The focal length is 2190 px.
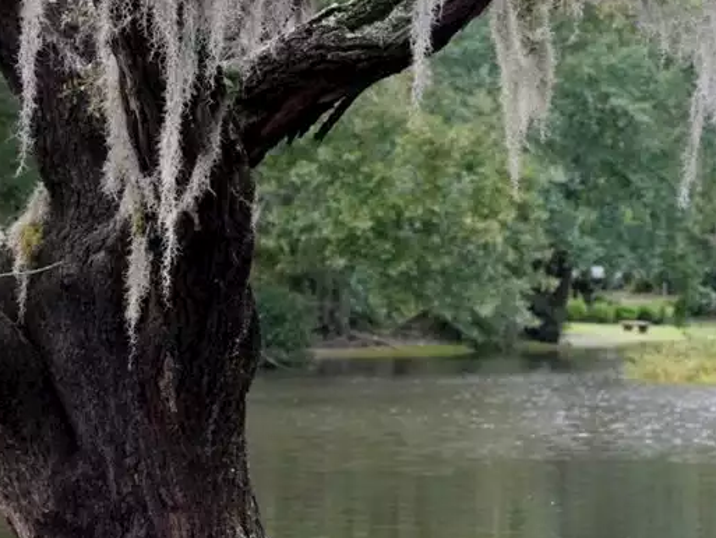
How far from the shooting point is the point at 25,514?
9784 mm

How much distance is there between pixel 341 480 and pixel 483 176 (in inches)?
816

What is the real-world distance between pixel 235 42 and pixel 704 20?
10.7 feet

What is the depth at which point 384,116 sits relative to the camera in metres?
38.9

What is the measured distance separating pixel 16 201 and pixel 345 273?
8667 mm

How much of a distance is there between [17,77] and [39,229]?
2.50ft

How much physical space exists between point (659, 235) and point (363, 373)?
12.0m

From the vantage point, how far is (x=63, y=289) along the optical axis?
9.63 meters

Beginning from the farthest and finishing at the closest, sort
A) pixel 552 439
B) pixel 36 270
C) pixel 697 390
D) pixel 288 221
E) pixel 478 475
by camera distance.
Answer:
1. pixel 288 221
2. pixel 697 390
3. pixel 552 439
4. pixel 478 475
5. pixel 36 270

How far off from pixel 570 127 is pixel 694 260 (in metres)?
8.52

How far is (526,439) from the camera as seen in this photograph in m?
24.8

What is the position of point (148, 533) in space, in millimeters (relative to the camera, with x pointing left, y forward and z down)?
(911, 9589, 1148)

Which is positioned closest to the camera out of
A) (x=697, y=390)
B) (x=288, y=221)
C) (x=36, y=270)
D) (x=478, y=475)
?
(x=36, y=270)

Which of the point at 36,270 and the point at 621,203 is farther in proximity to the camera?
the point at 621,203

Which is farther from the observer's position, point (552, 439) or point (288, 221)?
point (288, 221)

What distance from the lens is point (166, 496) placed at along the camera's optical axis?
31.4 feet

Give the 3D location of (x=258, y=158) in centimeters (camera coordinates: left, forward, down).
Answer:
(45, 985, -50)

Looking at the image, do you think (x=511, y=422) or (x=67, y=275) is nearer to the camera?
(x=67, y=275)

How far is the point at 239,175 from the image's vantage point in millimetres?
9337

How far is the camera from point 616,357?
45165 millimetres

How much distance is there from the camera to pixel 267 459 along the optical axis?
22151mm

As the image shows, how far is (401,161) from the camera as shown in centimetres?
3968

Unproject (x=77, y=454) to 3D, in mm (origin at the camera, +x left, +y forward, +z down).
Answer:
(1233, 9673, 815)
